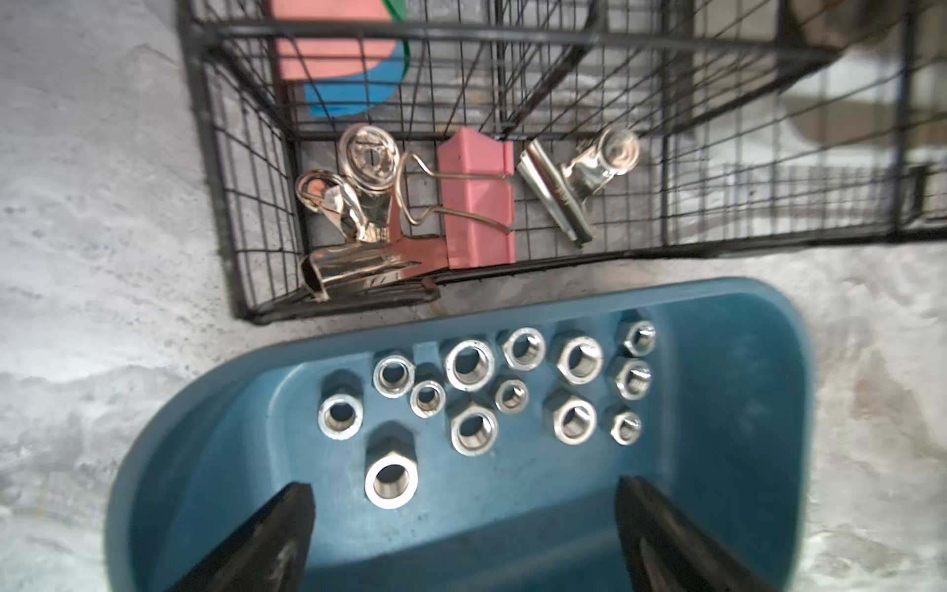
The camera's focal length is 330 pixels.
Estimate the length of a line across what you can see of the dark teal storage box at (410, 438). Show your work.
True size ≈ 22.6 cm
Edge pixels: (135, 444), (809, 431)
Apparent size = √((809 − 135)² + (444 − 431)²) = 674 px
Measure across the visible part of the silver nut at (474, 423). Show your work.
True size ≈ 2.5 cm
Edge pixels: (474, 401), (474, 456)
Apparent size = 456 − 401 = 55 px
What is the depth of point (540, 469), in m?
0.183
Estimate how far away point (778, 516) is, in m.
0.147
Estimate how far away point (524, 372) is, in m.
0.173
